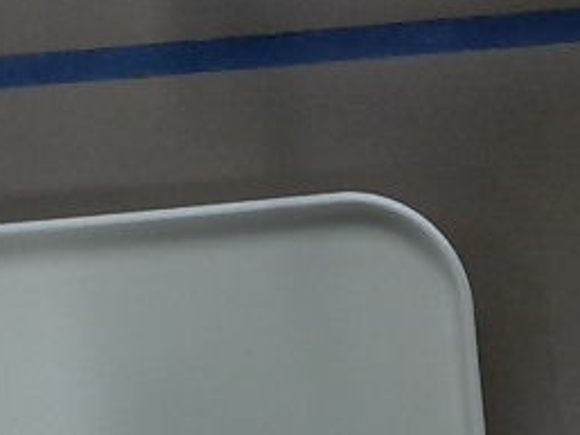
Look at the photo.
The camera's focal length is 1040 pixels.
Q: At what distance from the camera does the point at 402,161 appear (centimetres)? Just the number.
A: 30.5
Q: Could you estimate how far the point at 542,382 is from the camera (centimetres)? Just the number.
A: 30.2
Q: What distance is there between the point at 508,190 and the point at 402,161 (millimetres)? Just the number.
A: 32
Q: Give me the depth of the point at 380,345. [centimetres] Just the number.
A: 31.0
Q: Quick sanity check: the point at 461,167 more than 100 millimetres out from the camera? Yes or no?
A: Yes
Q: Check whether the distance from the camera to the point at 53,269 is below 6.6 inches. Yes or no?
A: No
